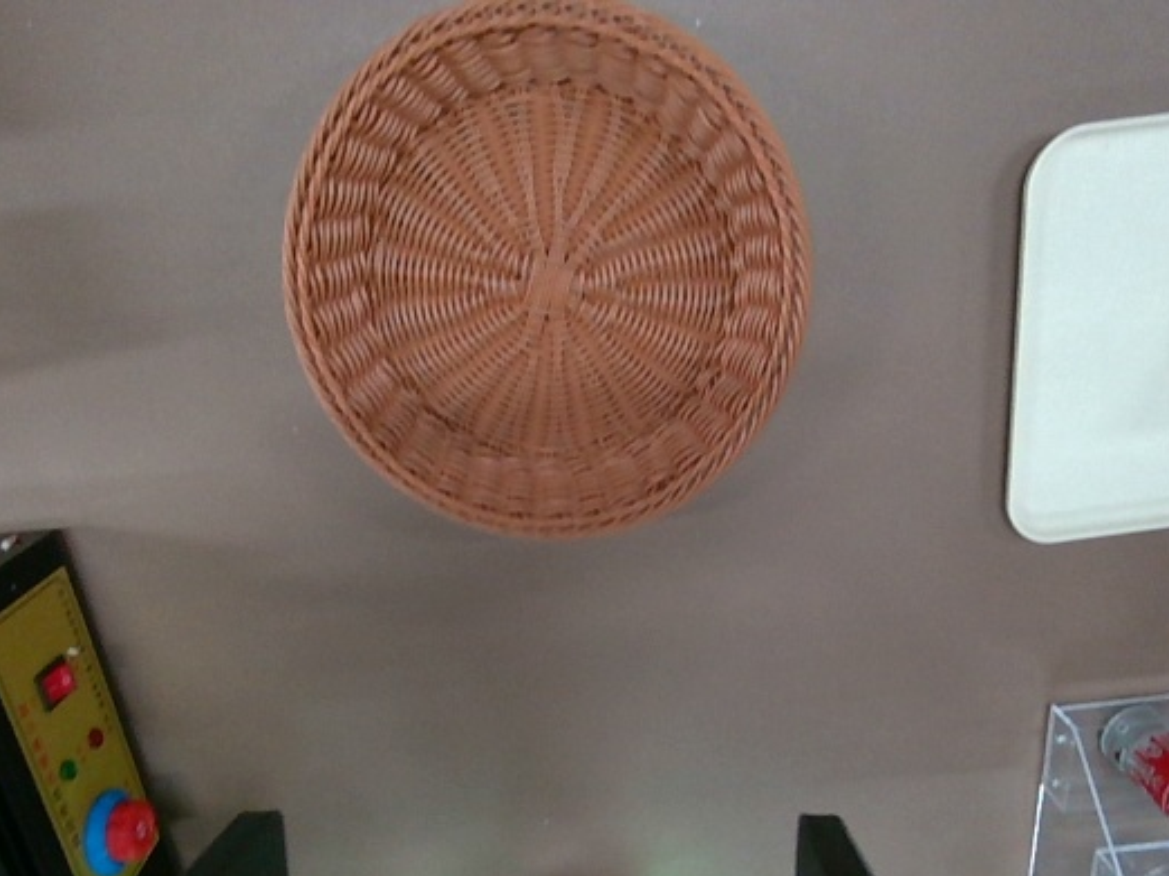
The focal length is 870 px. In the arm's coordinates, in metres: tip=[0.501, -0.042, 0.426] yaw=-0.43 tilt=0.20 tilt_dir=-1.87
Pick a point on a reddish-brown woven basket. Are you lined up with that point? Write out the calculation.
Reddish-brown woven basket: at (547, 265)
Going straight down, the gripper lands at: (571, 401)
Gap right in the picture ≈ -0.012 m
Gap up in the picture ≈ 0.083 m
Picture right, in the arm's axes = (cos(yaw), sin(yaw)) = (cos(-0.43), sin(-0.43)) = (0.909, -0.417)
Picture up, in the arm's axes = (-sin(yaw), cos(yaw)) = (0.417, 0.909)
Move = gap right · picture right + gap up · picture up = -0.012 · (0.909, -0.417) + 0.083 · (0.417, 0.909) = (0.024, 0.080) m
Goal = tip + move = (0.501, -0.042) + (0.024, 0.080) = (0.525, 0.038) m
Distance to move = √(0.024² + 0.080²) = 0.084 m
Lined up (within 0.02 m)? 0.084 ≥ 0.02, so no
